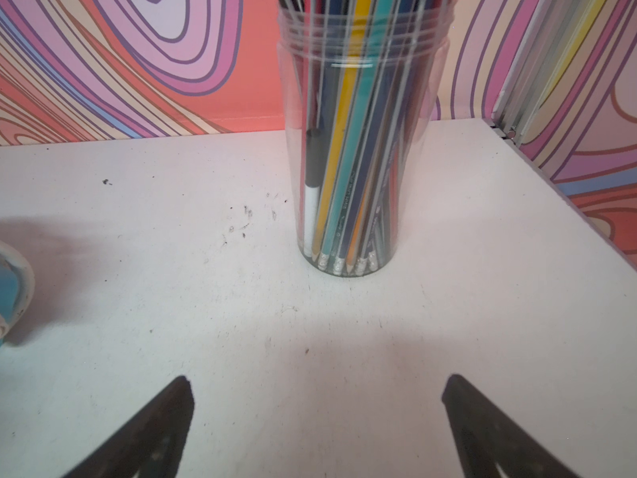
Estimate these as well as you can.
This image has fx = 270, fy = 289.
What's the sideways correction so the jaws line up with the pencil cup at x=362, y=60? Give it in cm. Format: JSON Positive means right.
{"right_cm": 1.8}
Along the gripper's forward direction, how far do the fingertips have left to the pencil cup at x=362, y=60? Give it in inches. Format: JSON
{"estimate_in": 2.8}
